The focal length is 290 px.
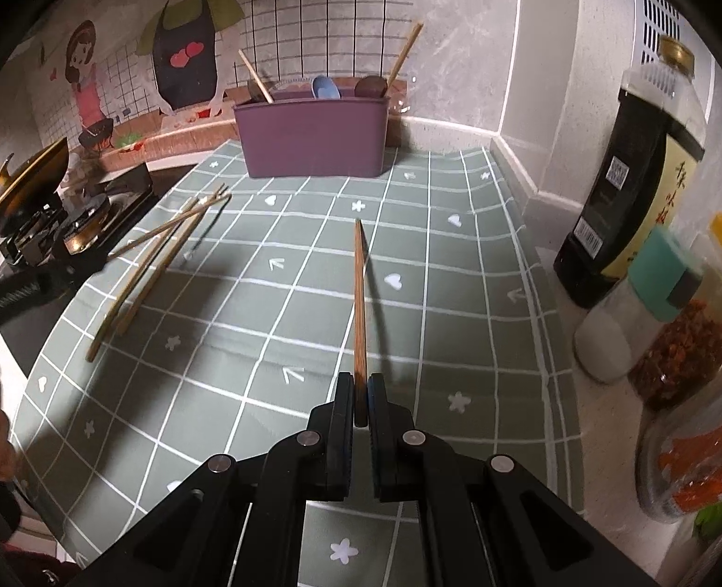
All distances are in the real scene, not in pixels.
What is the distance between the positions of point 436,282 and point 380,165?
19.1 centimetres

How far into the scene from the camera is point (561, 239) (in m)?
0.248

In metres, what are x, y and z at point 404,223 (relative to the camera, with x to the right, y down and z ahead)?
(0.042, -0.068, 0.273)

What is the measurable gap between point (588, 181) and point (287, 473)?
1.072 ft

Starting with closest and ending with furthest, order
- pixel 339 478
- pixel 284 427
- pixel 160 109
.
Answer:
pixel 339 478
pixel 284 427
pixel 160 109

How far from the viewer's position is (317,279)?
22.3cm

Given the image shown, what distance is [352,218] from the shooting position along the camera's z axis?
277 millimetres

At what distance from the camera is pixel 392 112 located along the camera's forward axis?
1.236ft

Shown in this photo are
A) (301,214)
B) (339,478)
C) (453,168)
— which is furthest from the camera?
(453,168)

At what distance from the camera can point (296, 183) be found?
33.3 cm

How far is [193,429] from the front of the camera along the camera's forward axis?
139 millimetres

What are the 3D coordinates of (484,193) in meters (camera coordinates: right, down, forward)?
(0.144, -0.118, 0.299)

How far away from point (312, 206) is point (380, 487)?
0.912 ft

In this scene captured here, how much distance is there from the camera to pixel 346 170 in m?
0.336

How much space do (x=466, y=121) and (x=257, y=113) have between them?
30.0 cm

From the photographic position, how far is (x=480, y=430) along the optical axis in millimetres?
141

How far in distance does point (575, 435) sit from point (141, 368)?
29.9cm

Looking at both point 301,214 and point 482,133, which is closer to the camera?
point 301,214

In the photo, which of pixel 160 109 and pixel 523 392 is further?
pixel 160 109

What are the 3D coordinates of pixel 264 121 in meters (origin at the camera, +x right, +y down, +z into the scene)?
(-0.114, -0.206, 0.286)

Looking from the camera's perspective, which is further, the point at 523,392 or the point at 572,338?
the point at 572,338

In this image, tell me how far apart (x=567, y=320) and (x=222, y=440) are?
273 mm

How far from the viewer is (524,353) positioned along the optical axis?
0.565 feet
